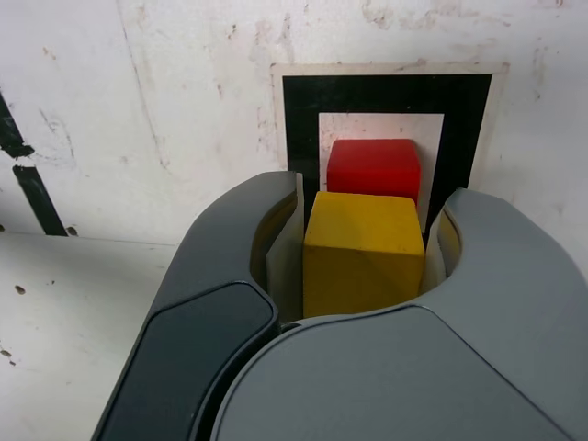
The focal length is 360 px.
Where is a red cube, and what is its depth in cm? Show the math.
Position in the image: (373, 168)
Edge pixels: (330, 157), (420, 175)
Span in pixels = √((420 − 330)² + (175 − 157)²) = 92 px
Real span ≈ 4.1 cm
Depth = focal length × real span / span in pixels = 360 × 4.1 / 92 = 16.0 cm
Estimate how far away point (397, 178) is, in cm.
15.1
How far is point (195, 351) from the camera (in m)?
0.064
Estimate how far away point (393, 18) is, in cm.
15.5
